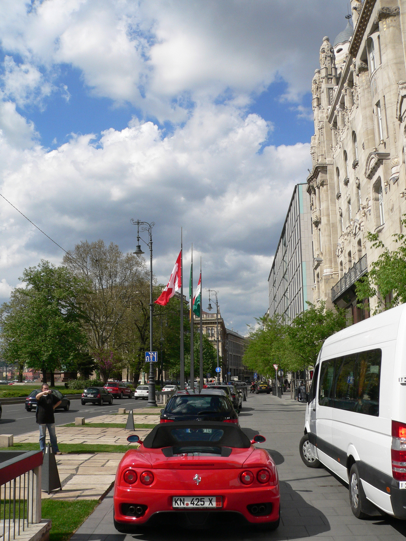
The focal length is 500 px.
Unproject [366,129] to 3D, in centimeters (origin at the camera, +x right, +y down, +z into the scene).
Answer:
(966, -832, 2970)

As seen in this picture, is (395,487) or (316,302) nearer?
(395,487)

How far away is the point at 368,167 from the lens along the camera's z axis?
27.6 meters

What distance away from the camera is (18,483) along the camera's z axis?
7941 mm

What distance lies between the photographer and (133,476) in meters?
5.29

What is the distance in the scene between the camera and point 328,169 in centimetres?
4453

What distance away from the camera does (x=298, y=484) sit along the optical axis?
333 inches

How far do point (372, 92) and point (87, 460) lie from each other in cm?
2596

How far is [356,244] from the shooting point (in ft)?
111

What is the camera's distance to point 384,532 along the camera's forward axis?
226 inches

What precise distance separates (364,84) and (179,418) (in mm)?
27845

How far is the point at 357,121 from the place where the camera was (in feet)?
108

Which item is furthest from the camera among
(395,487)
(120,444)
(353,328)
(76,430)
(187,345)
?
(187,345)

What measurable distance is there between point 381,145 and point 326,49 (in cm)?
2863

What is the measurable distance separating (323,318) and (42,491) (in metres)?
25.6

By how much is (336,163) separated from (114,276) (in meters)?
23.6

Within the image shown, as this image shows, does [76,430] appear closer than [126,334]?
Yes

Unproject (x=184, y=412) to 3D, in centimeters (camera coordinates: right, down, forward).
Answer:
(-39, 305, 1080)

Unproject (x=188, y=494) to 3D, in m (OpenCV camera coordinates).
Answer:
(-0.15, 2.25, 5.05)

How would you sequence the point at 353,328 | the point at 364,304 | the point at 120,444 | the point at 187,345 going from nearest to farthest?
the point at 353,328
the point at 120,444
the point at 364,304
the point at 187,345

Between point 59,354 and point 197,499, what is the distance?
153 feet

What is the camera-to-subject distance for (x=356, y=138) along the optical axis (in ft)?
113

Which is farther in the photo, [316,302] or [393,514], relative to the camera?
[316,302]
